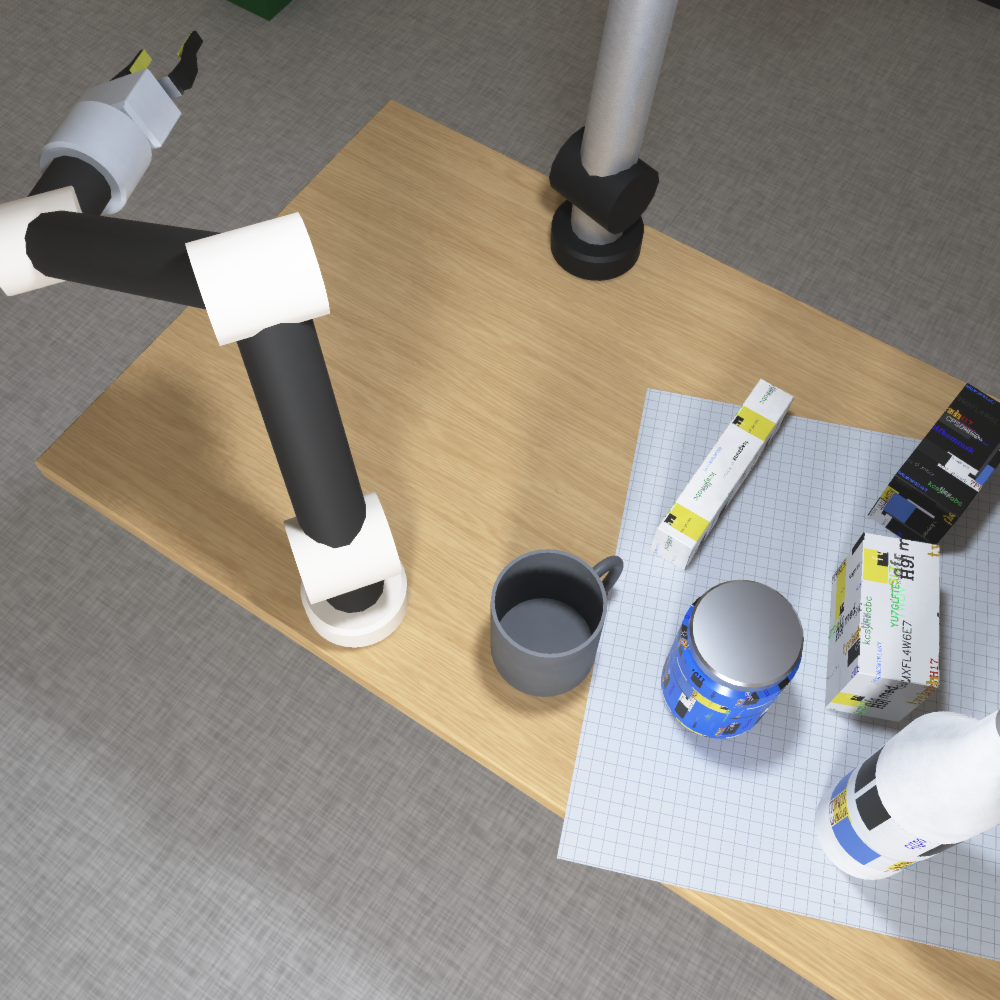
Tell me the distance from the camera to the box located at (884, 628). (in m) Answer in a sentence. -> From the viewpoint of this photo, the box located at (884, 628) is 0.83 metres away.
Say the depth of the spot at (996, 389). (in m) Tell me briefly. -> The camera depth at the spot at (996, 389) is 1.83 metres.
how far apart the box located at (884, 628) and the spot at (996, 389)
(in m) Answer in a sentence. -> The box located at (884, 628) and the spot at (996, 389) sit about 1.17 metres from each other.
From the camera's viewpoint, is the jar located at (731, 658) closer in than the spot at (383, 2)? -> Yes
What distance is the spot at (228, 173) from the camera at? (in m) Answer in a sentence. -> The distance between the lens and the spot at (228, 173) is 2.03 metres.
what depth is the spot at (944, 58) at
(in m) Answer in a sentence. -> The distance between the lens and the spot at (944, 58) is 2.19 metres.
